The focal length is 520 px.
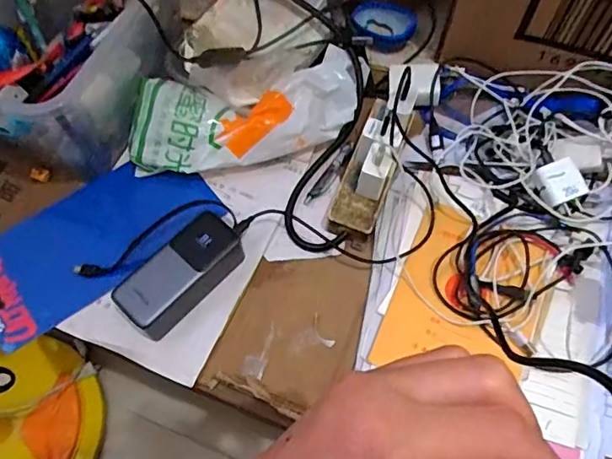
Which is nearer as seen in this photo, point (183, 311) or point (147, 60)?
point (183, 311)

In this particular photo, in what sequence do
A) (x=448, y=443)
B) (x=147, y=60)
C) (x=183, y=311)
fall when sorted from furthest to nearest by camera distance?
(x=147, y=60)
(x=183, y=311)
(x=448, y=443)

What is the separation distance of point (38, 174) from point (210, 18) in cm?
27.0

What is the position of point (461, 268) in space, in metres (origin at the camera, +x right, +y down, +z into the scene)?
(0.156, 0.039, 0.524)

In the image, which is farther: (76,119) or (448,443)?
(76,119)

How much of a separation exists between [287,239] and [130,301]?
0.177 m

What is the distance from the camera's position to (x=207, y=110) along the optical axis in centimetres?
58.4

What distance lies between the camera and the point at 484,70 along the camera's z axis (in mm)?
661

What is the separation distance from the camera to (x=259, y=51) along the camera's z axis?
610 mm

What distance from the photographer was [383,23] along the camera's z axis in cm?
72.4

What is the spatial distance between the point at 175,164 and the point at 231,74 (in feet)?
0.399

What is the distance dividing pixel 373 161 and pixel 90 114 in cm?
30.0

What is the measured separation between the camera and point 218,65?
1.896 feet

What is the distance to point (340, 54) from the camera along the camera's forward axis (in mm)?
629

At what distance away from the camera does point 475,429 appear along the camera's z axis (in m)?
0.157

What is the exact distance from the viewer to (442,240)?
0.542m

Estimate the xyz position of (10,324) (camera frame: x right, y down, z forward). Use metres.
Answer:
(-0.296, 0.095, 0.523)

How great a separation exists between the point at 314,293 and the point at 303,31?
32.8 cm

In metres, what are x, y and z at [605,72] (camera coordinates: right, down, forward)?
(0.349, -0.182, 0.608)

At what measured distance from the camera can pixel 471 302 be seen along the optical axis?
50.9 cm

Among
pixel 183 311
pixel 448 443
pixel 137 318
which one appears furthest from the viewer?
pixel 183 311

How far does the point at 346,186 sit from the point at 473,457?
435 mm
